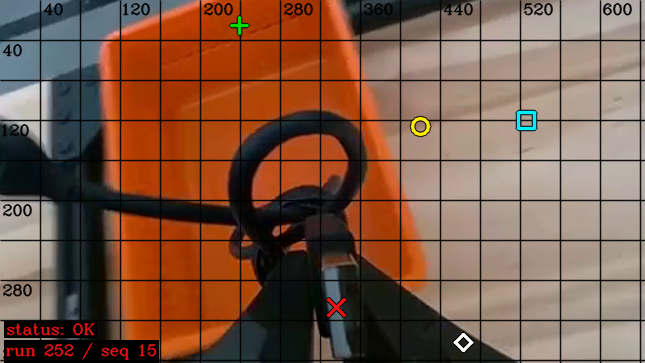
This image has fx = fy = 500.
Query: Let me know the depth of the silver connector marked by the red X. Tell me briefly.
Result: Looks like 0.086 m.
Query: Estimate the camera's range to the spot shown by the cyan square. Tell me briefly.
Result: About 0.258 m from the camera.
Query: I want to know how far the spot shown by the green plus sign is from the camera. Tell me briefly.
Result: Roughly 0.241 m.
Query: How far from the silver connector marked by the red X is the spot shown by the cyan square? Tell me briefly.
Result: My estimate is 0.205 m.
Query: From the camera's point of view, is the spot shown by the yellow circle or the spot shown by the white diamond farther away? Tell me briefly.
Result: The farther one is the spot shown by the yellow circle.
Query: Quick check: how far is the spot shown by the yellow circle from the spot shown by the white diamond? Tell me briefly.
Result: About 0.207 m.
